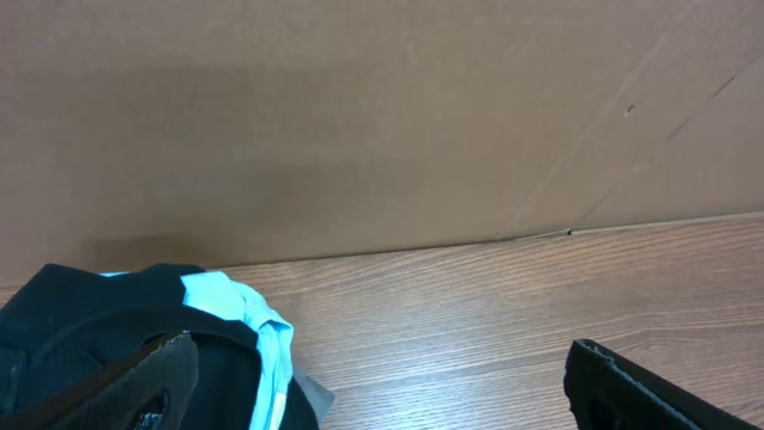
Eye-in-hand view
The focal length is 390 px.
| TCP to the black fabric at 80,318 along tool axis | 12.5 centimeters. |
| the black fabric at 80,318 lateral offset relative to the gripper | 19.9 centimeters to the left. |
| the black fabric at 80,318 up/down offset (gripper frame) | 9.9 centimeters down. |
